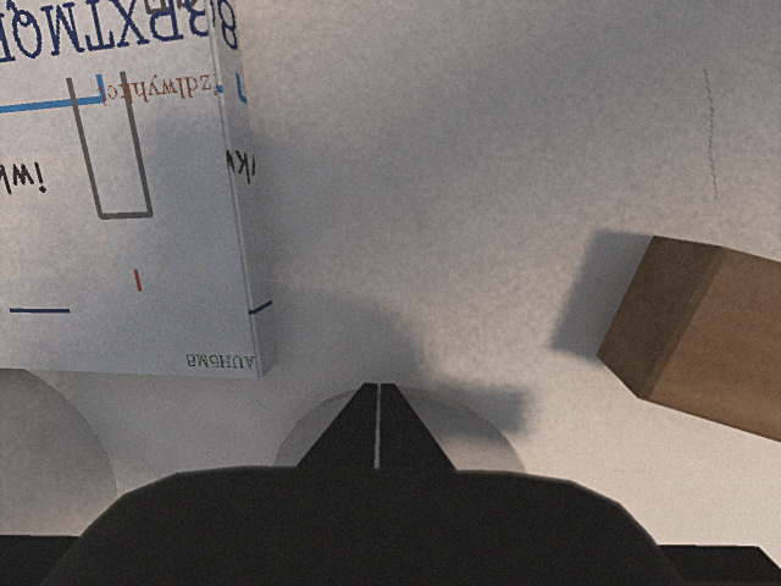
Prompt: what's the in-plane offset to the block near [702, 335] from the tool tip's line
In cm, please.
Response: 6.1 cm right / 3.1 cm up.

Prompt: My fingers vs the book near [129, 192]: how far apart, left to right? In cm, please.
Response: 6.4 cm left.

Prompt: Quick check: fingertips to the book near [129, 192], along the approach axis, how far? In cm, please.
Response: 1.0 cm.

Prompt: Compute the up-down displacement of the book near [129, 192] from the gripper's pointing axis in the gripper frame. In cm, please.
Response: 5.5 cm up.

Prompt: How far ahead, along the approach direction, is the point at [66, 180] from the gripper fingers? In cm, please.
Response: 1.3 cm.

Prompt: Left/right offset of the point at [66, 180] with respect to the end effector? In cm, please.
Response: 8.2 cm left.

